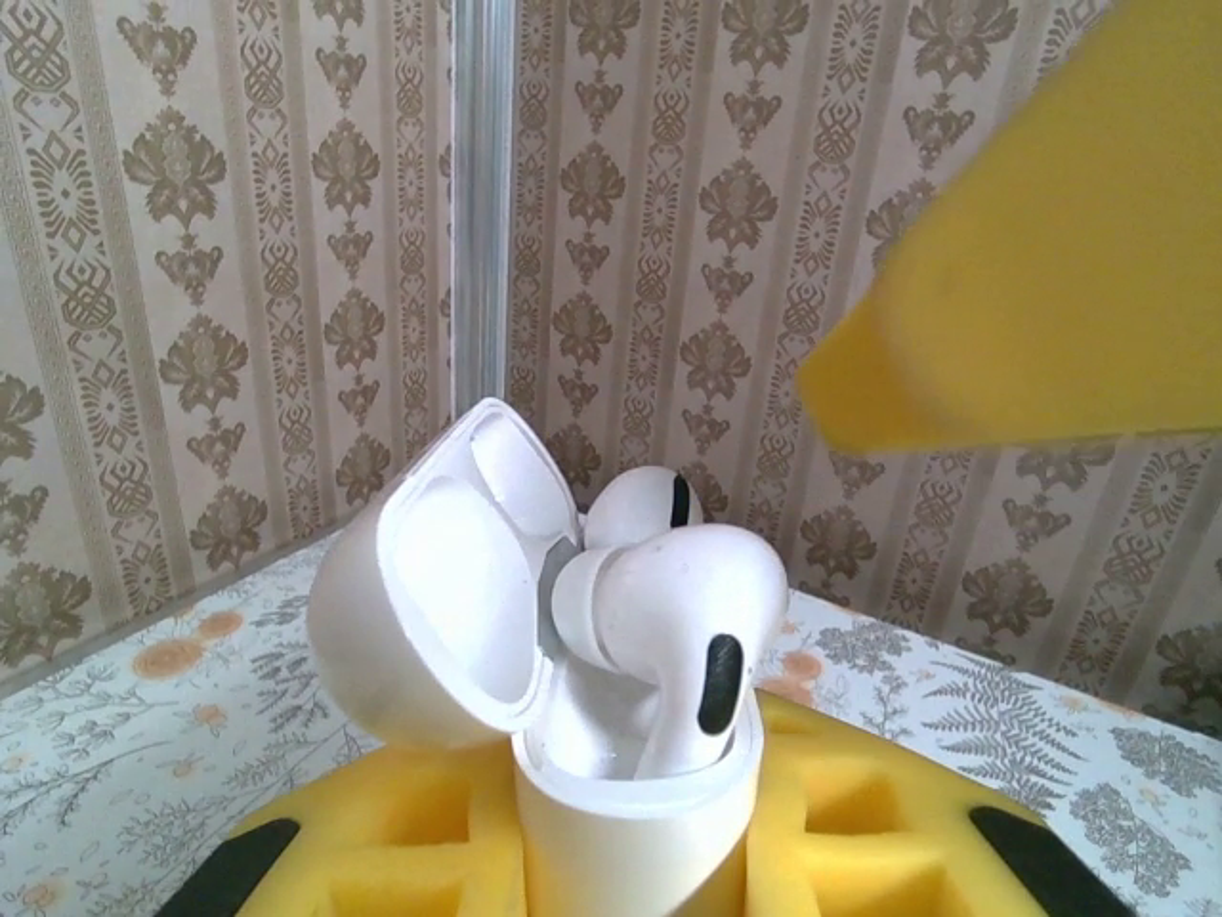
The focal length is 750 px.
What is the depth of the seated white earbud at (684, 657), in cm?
6.5
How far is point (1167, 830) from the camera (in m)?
0.429
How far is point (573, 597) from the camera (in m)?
0.070
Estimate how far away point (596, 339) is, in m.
0.723
